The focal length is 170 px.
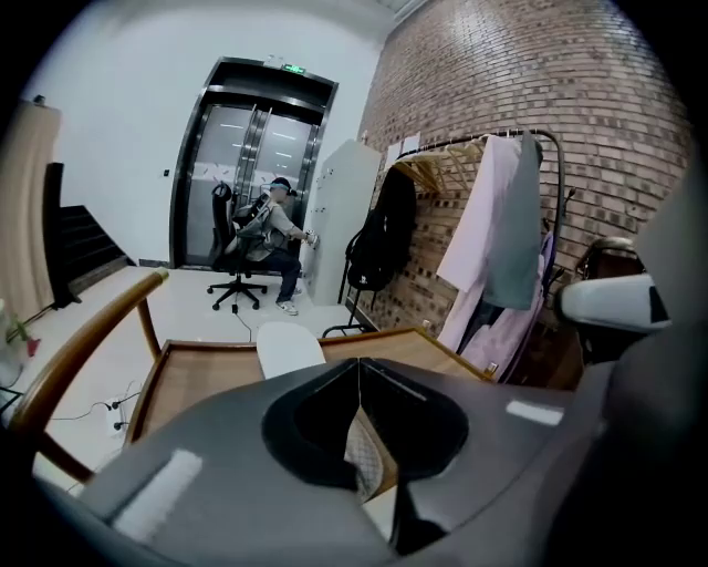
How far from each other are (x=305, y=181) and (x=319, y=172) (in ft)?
0.867

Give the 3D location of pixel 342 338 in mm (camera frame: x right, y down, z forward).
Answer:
(-27, 141, 394)

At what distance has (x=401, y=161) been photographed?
2.443ft

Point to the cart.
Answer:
(194, 375)

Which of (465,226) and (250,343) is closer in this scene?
(250,343)

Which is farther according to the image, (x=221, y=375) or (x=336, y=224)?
(x=336, y=224)

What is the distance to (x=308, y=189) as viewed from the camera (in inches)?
95.14

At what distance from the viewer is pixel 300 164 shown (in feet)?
7.407

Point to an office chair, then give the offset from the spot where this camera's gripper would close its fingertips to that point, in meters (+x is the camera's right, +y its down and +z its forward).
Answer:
(249,249), offset (-1.005, -0.347, 1.330)

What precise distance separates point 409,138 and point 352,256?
125.0 cm

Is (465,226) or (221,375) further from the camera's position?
(465,226)

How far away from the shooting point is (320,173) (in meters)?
2.217

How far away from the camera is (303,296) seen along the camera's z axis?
2.136m

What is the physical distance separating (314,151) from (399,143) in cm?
153.0

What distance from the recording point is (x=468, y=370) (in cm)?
35.5

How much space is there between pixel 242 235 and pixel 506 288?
1.683 m

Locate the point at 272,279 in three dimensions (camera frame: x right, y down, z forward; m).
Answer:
(-1.210, -0.011, 2.359)

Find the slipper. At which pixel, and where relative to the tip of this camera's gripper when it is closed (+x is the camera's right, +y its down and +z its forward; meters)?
(284, 344), offset (-0.131, 0.063, 0.167)

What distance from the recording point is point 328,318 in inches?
70.45

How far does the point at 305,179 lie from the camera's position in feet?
7.770
